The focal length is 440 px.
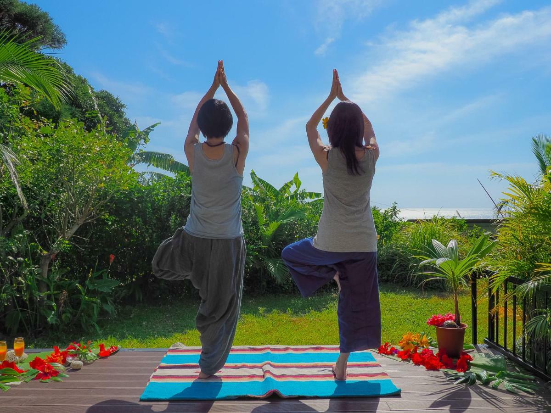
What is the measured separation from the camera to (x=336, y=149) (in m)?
2.80

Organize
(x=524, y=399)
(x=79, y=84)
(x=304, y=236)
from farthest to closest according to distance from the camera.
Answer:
(x=79, y=84) → (x=304, y=236) → (x=524, y=399)

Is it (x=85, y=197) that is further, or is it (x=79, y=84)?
(x=79, y=84)

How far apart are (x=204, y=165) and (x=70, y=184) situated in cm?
283

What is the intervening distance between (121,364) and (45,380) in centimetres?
55

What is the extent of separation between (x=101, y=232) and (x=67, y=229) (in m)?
0.70

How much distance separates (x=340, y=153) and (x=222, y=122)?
2.54ft

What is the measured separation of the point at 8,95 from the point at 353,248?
15.4 feet

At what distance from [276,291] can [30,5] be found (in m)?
12.4

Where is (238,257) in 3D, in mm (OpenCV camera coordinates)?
(-246, 337, 2920)

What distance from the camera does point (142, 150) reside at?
38.3ft

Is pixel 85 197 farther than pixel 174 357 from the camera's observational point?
Yes

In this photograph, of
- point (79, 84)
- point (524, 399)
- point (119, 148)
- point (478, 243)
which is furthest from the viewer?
point (79, 84)

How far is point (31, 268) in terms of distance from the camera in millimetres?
4754

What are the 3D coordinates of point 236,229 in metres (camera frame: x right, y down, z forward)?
(-0.26, 0.15, 2.89)

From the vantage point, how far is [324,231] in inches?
112

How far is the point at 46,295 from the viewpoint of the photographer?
194 inches

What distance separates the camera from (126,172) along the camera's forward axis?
16.8 ft

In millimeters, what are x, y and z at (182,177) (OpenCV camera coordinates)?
(-1354, -420, 6426)

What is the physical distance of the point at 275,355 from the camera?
11.5ft

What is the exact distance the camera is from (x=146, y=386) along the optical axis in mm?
2928

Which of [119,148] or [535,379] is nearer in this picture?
[535,379]

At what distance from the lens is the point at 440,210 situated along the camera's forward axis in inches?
390
